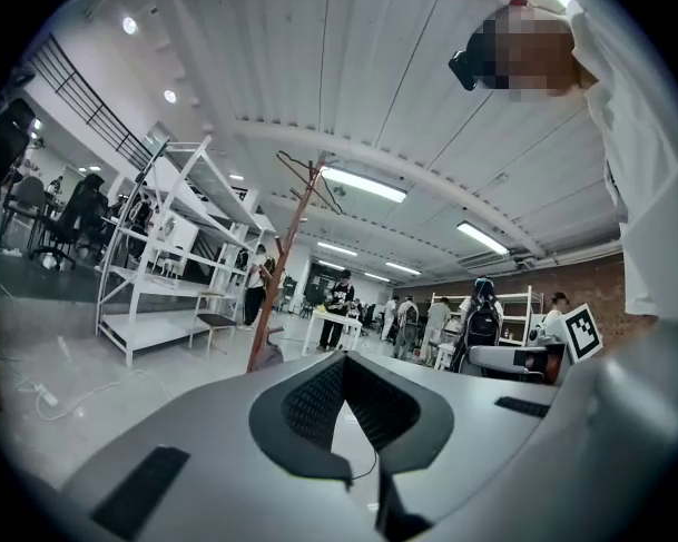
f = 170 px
<question>Need to know if the stand located at <278, 275> is further from the camera than the spot at <403, 183>. Reply YES or NO.</question>
<answer>NO.</answer>
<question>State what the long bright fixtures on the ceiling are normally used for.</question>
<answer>Lighting the room</answer>
<question>Estimate depth: the spot at <355, 177>. Measure in metres.</question>
<answer>Its depth is about 2.0 m.</answer>
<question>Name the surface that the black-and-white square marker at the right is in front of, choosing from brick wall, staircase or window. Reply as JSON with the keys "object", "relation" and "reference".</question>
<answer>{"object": "black-and-white square marker", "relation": "in front of", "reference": "brick wall"}</answer>
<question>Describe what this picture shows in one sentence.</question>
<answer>A fisheye view from a gripper shows a large workshop-like room with white shelving, a brown branching pole, tables and several people standing around under ceiling lights.</answer>
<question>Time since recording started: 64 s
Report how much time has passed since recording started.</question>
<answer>64 seconds</answer>
